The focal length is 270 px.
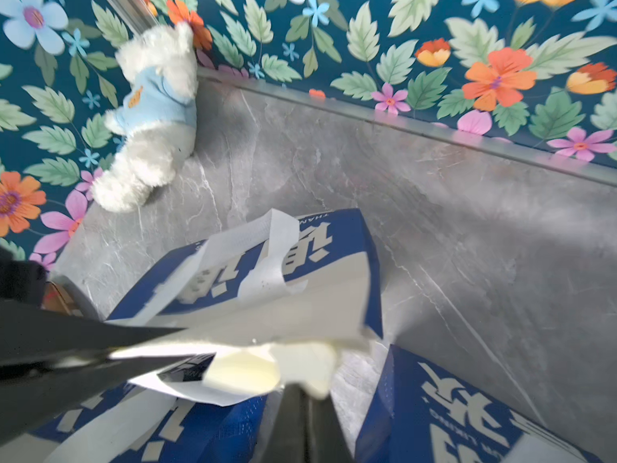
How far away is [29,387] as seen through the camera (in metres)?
0.087

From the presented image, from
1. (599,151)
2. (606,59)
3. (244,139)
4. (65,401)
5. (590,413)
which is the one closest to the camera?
(65,401)

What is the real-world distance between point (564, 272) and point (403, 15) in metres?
0.329

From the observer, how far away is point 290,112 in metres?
0.457

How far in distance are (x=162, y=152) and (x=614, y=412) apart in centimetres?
55.4

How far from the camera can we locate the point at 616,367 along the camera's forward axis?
29.0 cm

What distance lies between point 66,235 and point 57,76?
0.903 ft

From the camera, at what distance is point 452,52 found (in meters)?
0.309

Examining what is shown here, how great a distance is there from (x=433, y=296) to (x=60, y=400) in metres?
0.343

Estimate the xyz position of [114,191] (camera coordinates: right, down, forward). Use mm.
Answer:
(-291, -57, 390)

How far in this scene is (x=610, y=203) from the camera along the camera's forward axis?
1.106ft

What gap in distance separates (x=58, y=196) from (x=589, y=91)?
31.28 inches

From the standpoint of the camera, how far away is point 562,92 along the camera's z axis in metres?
0.296

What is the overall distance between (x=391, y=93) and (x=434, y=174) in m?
0.127

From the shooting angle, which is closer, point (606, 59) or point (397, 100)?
point (606, 59)

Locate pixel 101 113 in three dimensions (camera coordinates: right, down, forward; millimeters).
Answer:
(-404, -216, 502)

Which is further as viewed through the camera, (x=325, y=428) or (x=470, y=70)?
(x=470, y=70)

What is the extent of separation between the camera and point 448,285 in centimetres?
33.8

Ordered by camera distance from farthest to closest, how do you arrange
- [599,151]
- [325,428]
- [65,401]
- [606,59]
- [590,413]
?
[599,151] > [590,413] > [606,59] > [65,401] > [325,428]

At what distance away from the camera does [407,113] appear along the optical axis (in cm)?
41.0

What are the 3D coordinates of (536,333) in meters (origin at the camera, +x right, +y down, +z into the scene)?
(0.250, 0.104, 0.309)

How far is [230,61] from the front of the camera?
0.475 m
